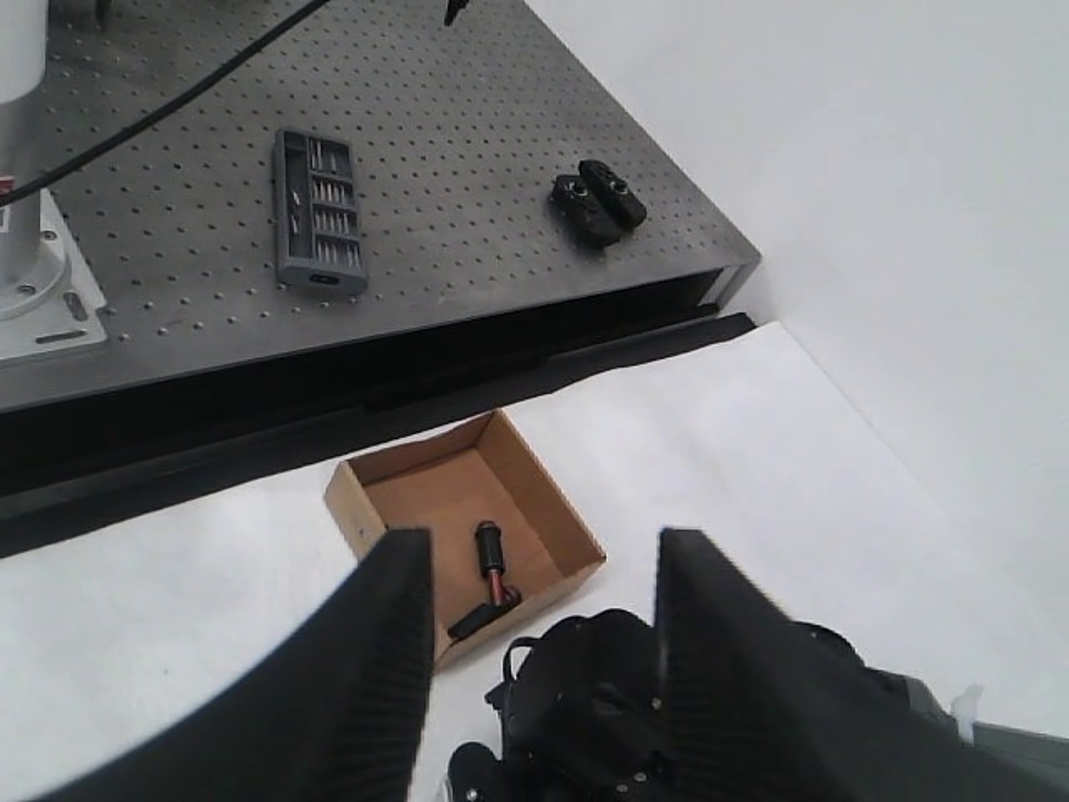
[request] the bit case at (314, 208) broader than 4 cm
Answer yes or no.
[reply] Yes.
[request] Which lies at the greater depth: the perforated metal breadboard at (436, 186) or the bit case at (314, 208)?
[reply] perforated metal breadboard
